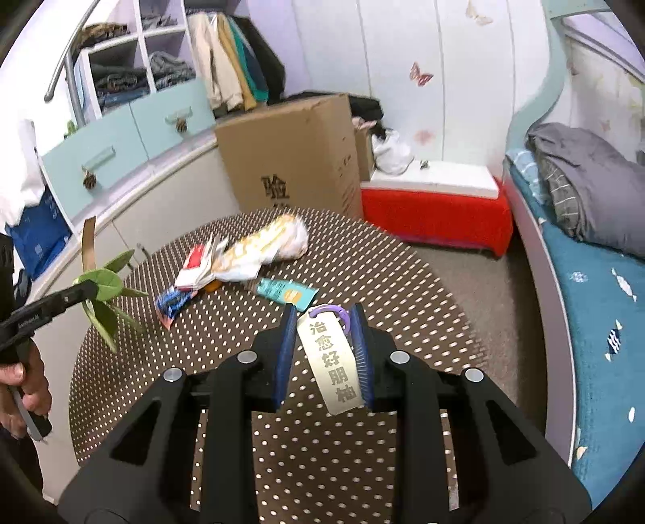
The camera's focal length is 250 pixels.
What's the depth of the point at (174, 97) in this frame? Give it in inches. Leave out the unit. 27.5
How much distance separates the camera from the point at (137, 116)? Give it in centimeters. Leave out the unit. 59.1
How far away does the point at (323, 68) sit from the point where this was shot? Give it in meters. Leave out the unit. 1.111
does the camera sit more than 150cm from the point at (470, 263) No.
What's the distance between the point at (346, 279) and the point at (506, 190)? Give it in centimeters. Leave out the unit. 131.0
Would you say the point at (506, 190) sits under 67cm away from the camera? No.
